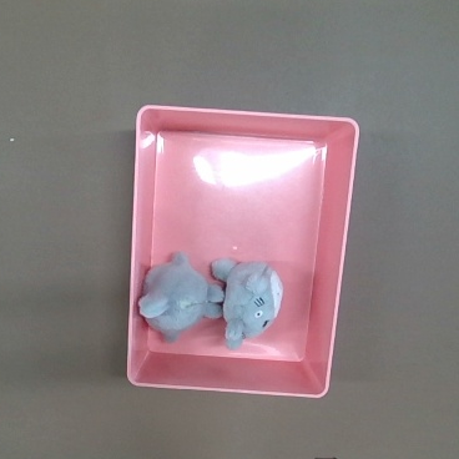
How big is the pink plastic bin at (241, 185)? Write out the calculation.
Real span ~ 32.4 cm
Edges: (230, 390), (248, 112)
Span in pixels = sqrt((248 - 230)**2 + (390 - 112)**2) = 279 px
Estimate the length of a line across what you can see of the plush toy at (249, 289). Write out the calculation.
Real span ~ 8.9 cm
Edges: (244, 262), (258, 333)
Span in pixels = sqrt((258 - 244)**2 + (333 - 262)**2) = 72 px
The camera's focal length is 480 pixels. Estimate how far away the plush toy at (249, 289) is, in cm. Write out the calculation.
Depth = focal length * real span / span in pixels = 480 * 8.9 / 72 = 59.3 cm
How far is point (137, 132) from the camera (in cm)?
52.9
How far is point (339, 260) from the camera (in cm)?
55.0
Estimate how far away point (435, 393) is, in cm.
67.7
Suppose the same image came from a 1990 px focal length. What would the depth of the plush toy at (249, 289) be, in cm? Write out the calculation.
Depth = focal length * real span / span in pixels = 1990 * 8.9 / 72 = 246.0 cm
